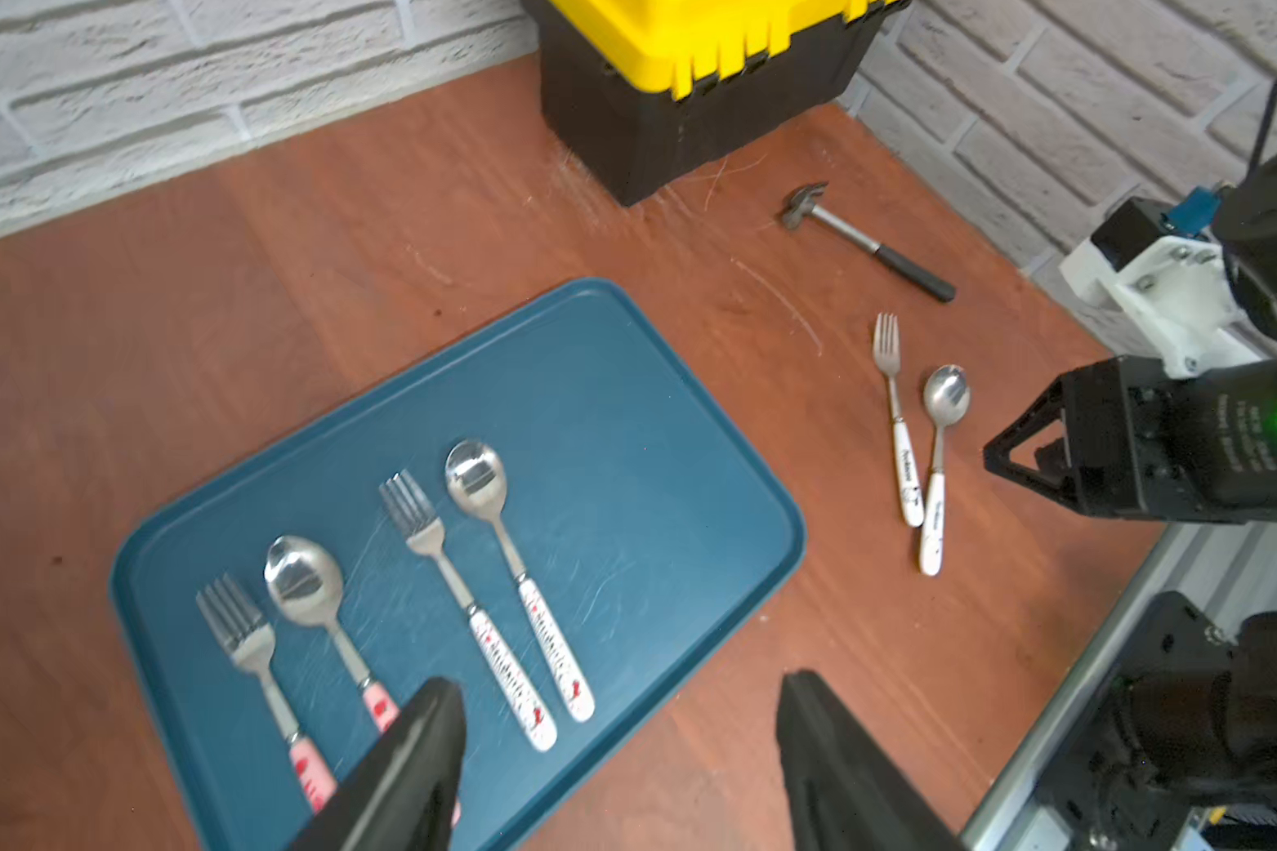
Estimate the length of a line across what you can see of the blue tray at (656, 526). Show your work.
True span ≈ 27.4 cm
Edges: (345, 404), (567, 794)
Span in the image = √((567 − 345)² + (794 − 404)²) = 449 px
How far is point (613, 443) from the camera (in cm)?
41.4
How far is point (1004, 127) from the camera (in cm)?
56.7
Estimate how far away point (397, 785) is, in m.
0.07
